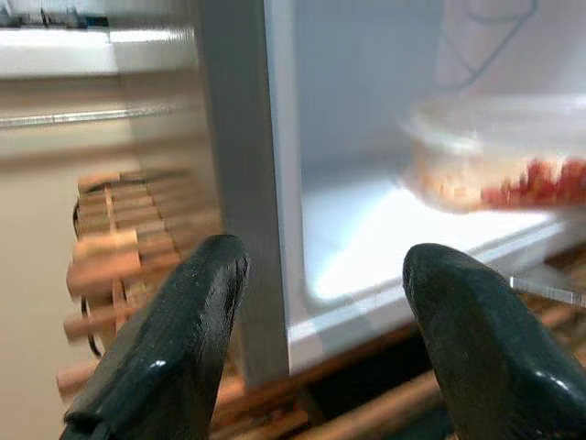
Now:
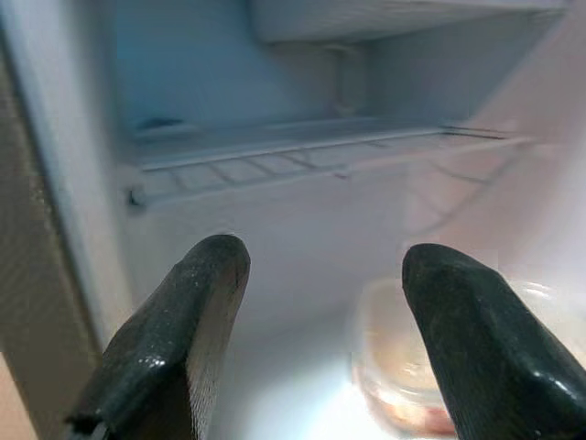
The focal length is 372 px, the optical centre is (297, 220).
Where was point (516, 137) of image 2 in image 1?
out of view
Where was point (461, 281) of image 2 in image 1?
on the gripper
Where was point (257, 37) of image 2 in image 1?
out of view
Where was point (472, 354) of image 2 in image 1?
on the gripper
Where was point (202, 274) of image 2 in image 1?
on the gripper
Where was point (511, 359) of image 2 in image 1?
on the gripper
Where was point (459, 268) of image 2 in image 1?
on the gripper
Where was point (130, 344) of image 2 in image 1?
on the gripper
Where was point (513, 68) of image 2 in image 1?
out of view
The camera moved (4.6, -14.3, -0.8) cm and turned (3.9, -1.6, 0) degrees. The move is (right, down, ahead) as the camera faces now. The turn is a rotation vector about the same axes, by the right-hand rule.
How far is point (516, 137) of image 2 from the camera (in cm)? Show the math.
Match in image 1: out of view, so can't triangulate
Depth by eye ≈ 33.4 cm
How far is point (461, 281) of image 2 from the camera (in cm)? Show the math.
Match in image 1: it moves with the camera, so can't triangulate
Depth by eye ≈ 7.2 cm
